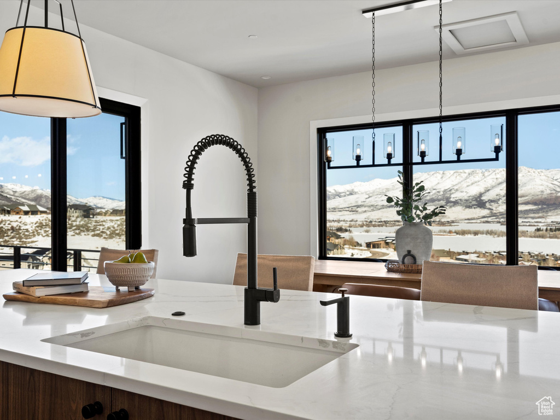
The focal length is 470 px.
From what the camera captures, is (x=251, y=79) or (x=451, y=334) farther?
(x=251, y=79)

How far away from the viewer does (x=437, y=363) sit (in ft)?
3.03

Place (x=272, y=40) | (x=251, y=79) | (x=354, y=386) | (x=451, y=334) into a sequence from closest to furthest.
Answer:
1. (x=354, y=386)
2. (x=451, y=334)
3. (x=272, y=40)
4. (x=251, y=79)

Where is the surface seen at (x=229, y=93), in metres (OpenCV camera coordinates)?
(-0.53, -1.23, 4.93)

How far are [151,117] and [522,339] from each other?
3530 mm

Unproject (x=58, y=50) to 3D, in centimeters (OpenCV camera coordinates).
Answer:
(-72, -52, 152)

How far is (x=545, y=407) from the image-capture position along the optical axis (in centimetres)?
71

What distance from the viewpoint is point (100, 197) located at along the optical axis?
3.75 metres

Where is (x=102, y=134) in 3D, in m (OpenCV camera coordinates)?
(-1.43, -0.61, 3.77)

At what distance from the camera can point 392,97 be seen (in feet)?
15.0

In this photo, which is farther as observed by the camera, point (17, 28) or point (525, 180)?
point (525, 180)

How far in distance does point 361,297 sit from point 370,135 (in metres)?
3.32

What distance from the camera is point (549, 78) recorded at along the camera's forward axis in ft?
12.8

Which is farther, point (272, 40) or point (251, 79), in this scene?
point (251, 79)

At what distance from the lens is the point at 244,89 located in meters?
5.16

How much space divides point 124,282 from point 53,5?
2.37m

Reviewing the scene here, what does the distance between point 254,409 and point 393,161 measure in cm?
421

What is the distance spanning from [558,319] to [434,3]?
245 centimetres

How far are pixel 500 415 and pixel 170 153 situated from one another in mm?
3840

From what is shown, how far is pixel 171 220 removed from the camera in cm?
421

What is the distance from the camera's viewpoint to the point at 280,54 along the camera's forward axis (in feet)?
13.7

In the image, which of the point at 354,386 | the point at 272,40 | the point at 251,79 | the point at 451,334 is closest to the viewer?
the point at 354,386

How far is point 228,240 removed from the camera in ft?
16.0
